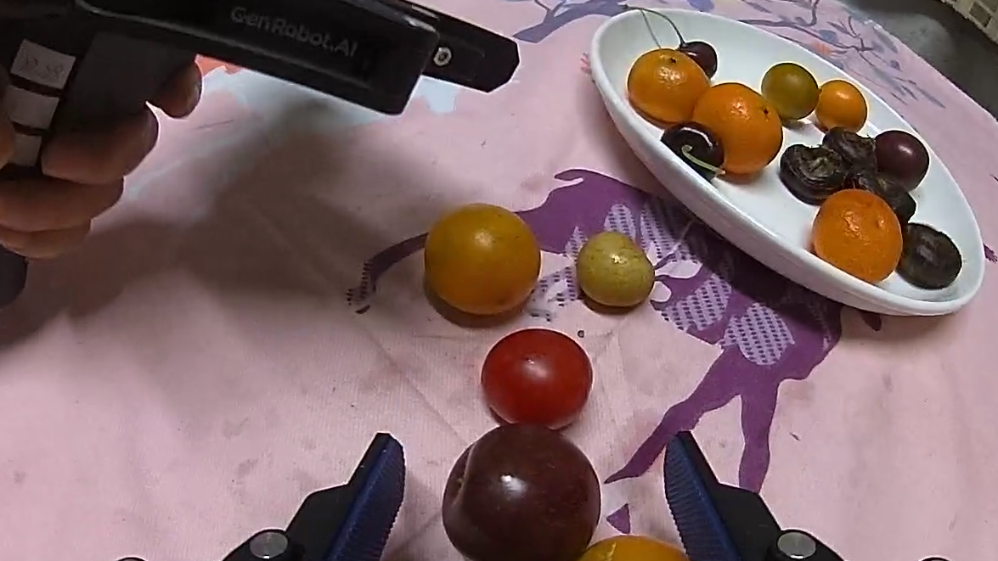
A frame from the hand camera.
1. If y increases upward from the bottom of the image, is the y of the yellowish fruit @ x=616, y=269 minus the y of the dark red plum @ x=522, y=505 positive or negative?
Positive.
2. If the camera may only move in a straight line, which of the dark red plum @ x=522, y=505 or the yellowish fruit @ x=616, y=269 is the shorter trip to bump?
The dark red plum.
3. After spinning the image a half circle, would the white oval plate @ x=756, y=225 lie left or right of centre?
Left.
